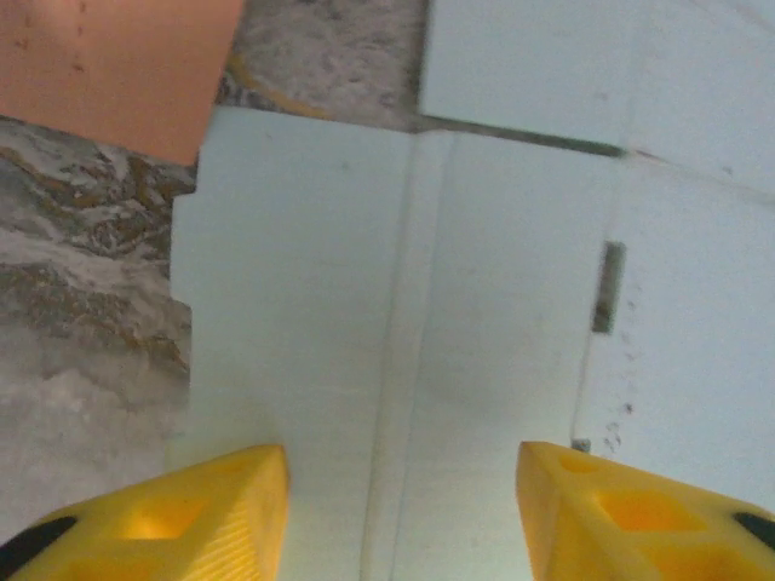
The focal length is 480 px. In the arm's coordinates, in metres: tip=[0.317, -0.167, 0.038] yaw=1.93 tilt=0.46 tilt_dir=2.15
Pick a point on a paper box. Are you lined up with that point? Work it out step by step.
Paper box: pixel (484, 304)
Where the gripper would land: (383, 445)
Gap right in the image ≈ 0.024 m
Gap up in the image ≈ 0.028 m
Image right, in the arm's axes = (cos(yaw), sin(yaw)) = (cos(1.93), sin(1.93)) = (-0.352, 0.936)
Image up, in the arm's axes = (-sin(yaw), cos(yaw)) = (-0.936, -0.352)
Move = gap right * image right + gap up * image up = 0.024 * (-0.352, 0.936) + 0.028 * (-0.936, -0.352) = (-0.035, 0.013) m
Target = tip + move = (0.317, -0.167) + (-0.035, 0.013) = (0.282, -0.154) m
Length of the move = sqrt((-0.035)^2 + 0.013^2) = 0.037 m
Lined up (within 0.02 m)? 0.037 >= 0.02, so no
